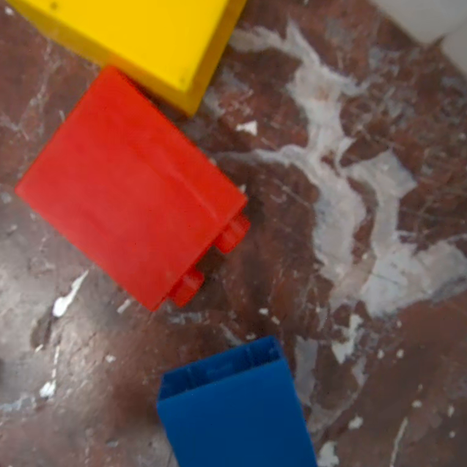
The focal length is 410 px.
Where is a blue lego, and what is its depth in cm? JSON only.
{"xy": [241, 441], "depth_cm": 9.7}
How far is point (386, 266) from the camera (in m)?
0.11
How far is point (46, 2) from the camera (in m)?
0.07
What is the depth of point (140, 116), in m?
0.08
